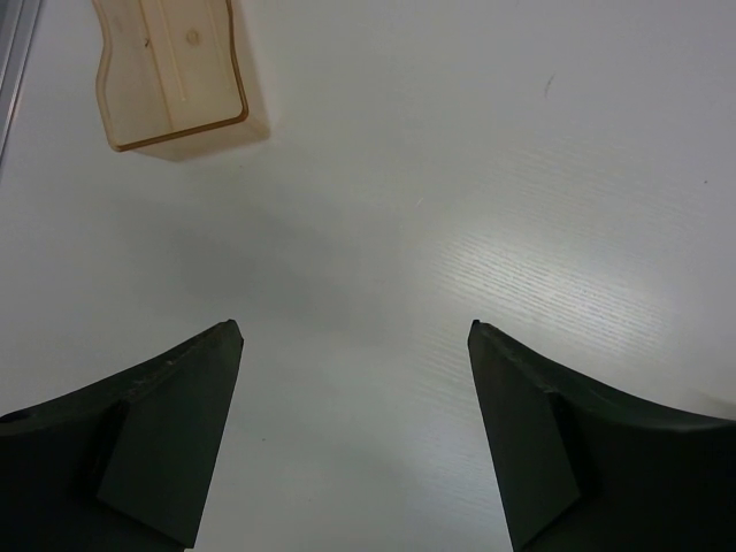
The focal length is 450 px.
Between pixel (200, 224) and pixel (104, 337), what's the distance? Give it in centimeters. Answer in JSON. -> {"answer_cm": 10.9}
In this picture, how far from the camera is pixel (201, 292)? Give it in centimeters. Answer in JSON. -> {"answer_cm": 31.6}
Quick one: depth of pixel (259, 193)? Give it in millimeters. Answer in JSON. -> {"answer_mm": 308}
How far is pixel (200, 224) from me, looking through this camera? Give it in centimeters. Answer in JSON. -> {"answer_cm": 31.2}
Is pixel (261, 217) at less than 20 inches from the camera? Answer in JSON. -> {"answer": true}
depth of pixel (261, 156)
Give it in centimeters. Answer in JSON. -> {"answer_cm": 30.6}
